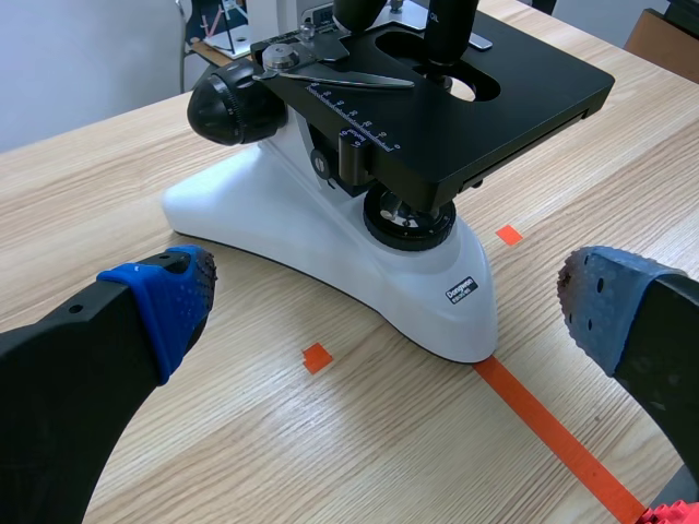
When you look at this photo, can you tell me which of the two, the surface at (x=44, y=121) or the surface at (x=72, y=221), is positioned farther away from the camera that took it? -> The surface at (x=44, y=121).
How much more depth does the surface at (x=649, y=138) have than the surface at (x=244, y=298)? -> Approximately 15.1 cm.
Give me the depth of the surface at (x=508, y=333). -> Approximately 33.8 cm.
camera to the surface at (x=225, y=43) distance pls -> Approximately 116.8 cm.
Tell me how far it is between the surface at (x=72, y=221) and the surface at (x=344, y=301). -> Approximately 26.6 cm.
What distance separates the surface at (x=344, y=301) from the camera? -> Approximately 35.0 cm.
